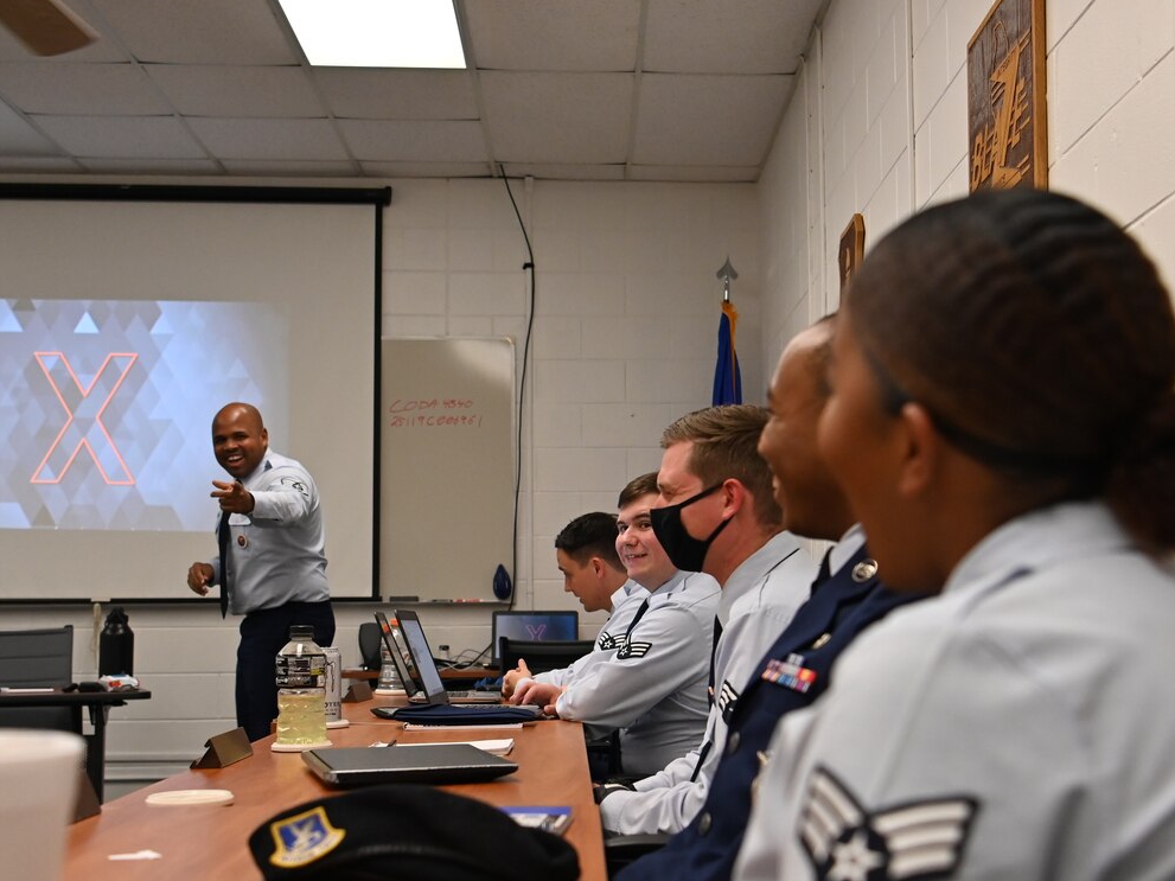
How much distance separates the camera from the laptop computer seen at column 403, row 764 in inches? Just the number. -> 74.3
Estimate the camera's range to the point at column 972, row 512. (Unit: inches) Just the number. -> 35.5
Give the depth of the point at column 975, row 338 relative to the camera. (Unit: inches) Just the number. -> 33.6
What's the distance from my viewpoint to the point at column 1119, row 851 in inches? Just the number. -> 29.2
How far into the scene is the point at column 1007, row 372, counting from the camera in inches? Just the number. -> 33.5
